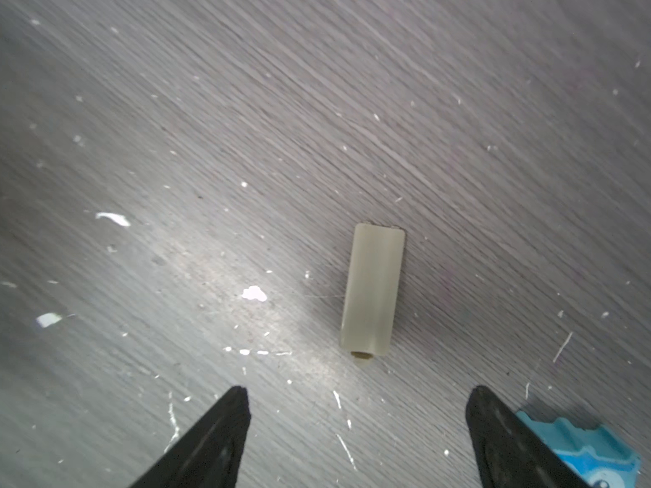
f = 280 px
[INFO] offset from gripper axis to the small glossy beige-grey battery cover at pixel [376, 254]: right by 0.01 m and up by 0.02 m
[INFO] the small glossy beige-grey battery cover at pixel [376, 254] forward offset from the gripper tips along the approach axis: 0.05 m
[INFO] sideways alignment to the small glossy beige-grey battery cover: right by 0.01 m
